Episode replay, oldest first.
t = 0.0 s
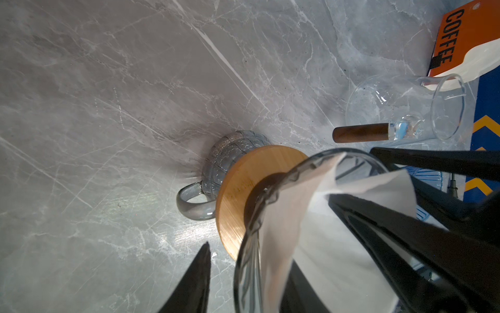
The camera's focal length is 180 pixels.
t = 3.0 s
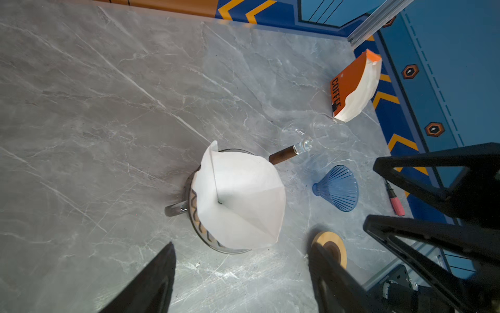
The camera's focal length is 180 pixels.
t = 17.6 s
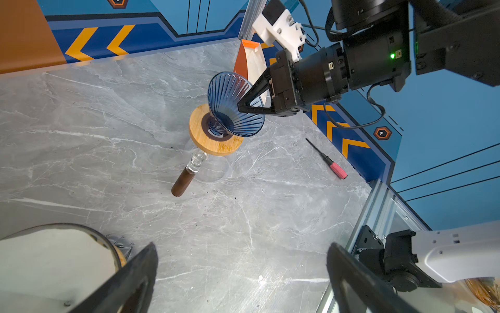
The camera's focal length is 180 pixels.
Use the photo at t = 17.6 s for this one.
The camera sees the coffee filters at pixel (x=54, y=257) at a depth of 137mm.
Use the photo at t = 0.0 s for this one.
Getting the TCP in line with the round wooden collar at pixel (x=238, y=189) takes 3mm left and 6mm up.
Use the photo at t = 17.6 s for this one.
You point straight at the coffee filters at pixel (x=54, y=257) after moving 147mm left and 42mm down.
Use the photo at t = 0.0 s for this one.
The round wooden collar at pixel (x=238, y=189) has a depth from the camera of 131mm.
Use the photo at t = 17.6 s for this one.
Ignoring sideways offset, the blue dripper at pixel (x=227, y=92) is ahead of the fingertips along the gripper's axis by 224mm.
